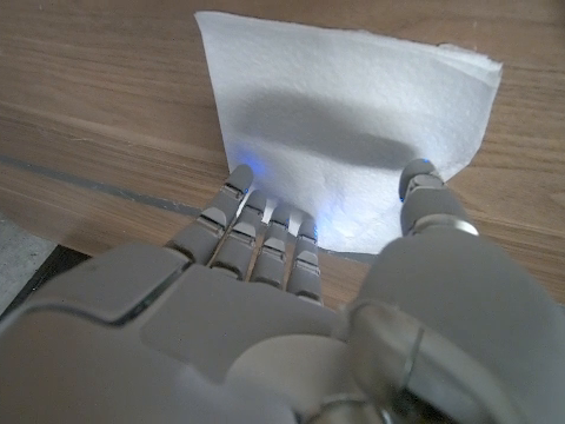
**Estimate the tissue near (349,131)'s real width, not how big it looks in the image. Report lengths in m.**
0.148 meters

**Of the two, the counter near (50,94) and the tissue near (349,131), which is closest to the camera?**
The tissue

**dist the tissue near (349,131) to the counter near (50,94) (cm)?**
24.1 centimeters

